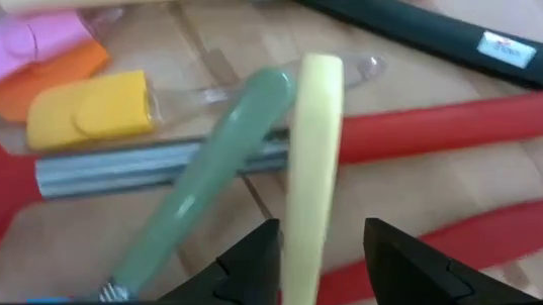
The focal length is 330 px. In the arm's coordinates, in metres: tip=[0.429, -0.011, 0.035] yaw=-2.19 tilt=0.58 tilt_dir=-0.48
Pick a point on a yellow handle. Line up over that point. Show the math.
Yellow handle: at (310, 182)
Going straight down, the gripper lands at: (331, 242)
Gap right in the picture ≈ -0.006 m
Gap up in the picture ≈ 0.017 m
Picture right, in the arm's axes = (cos(yaw), sin(yaw)) = (cos(-2.19), sin(-2.19)) = (-0.580, -0.814)
Picture up, in the arm's axes = (-sin(yaw), cos(yaw)) = (0.814, -0.580)
Move = gap right × picture right + gap up × picture up = -0.006 × (-0.580, -0.814) + 0.017 × (0.814, -0.580) = (0.017, -0.005) m
New position = tip + move = (0.429, -0.011) + (0.017, -0.005) = (0.446, -0.016) m
Length of the move = √(0.017² + (-0.005)²) = 0.018 m
Already lined up (within 0.02 m)? 0.018 < 0.02, so yes
